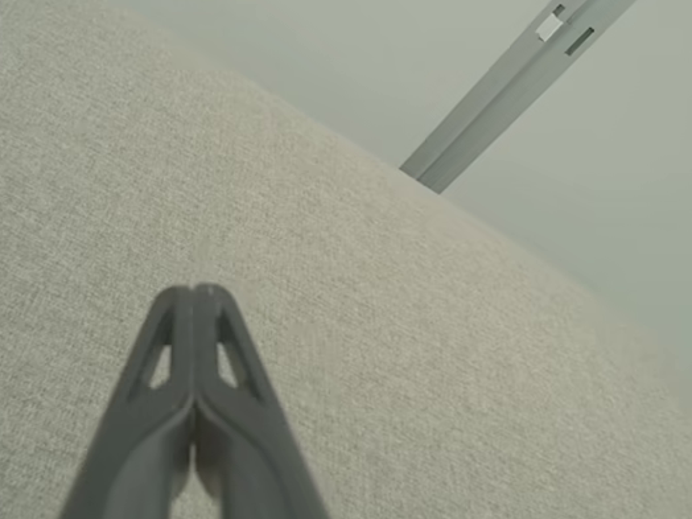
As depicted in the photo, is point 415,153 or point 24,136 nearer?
point 24,136

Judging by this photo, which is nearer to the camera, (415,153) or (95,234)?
(95,234)

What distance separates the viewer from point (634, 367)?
1.601 ft

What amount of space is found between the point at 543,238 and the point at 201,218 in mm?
738

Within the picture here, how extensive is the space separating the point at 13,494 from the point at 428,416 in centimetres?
18.2

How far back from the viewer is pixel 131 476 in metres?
0.07

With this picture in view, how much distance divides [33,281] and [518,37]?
0.69 metres

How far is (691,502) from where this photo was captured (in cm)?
39.3

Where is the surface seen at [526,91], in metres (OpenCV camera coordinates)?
(0.200, -0.193, 0.816)

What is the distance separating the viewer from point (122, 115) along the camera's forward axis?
0.30 metres

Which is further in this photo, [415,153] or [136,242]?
[415,153]

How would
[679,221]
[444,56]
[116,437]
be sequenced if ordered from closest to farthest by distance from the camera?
[116,437]
[444,56]
[679,221]

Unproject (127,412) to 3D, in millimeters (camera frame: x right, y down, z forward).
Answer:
(-26, 19, 74)

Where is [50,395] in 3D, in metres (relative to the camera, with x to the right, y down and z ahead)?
(-0.087, 0.041, 0.179)

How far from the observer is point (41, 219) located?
0.22 metres

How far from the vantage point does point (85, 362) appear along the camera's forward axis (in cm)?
19.4

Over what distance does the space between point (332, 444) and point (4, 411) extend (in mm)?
121

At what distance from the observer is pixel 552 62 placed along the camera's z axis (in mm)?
798

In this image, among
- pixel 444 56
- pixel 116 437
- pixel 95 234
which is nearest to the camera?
pixel 116 437

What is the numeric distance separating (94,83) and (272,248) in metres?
0.13

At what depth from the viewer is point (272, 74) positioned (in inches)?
29.88

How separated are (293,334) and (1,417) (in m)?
0.13

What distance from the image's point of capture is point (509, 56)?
787 millimetres
